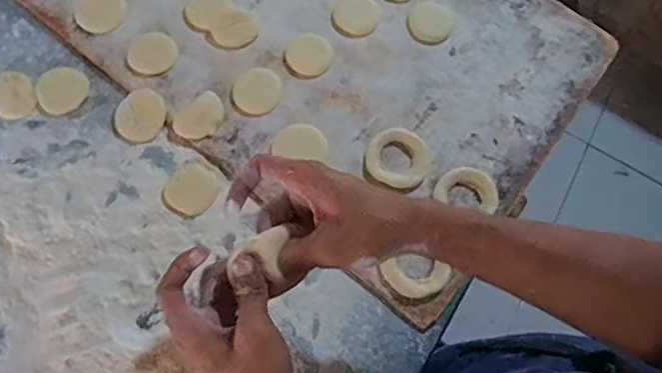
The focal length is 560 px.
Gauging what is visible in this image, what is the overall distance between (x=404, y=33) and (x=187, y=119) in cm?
26.3

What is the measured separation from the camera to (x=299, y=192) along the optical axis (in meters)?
0.41

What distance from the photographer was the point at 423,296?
0.54 m

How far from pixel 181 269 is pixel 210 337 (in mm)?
55

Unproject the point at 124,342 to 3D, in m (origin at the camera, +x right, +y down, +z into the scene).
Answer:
(-0.179, 0.133, 0.498)

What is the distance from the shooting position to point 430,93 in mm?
612

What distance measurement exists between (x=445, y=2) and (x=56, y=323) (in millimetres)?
524

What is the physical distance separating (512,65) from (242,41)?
1.004 ft

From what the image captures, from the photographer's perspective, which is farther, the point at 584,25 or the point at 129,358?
the point at 584,25

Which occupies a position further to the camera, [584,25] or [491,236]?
[584,25]

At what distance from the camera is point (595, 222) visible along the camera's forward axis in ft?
5.51

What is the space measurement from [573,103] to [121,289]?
50.5cm

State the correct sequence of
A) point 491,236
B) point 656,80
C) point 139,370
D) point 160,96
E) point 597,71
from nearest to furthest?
point 491,236
point 139,370
point 160,96
point 597,71
point 656,80

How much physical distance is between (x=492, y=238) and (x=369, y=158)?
199 millimetres

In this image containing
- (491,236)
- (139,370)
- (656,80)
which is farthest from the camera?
(656,80)

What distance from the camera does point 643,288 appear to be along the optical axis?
0.39 meters

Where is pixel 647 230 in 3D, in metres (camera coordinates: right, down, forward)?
(0.909, 0.120, 1.670)

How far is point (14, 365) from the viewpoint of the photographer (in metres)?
0.49

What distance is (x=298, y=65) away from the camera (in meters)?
0.61

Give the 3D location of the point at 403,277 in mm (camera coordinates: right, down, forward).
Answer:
(67, 82, 538)

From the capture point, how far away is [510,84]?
2.048ft

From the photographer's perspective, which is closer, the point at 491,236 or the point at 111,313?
the point at 491,236

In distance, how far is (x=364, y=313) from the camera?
536mm
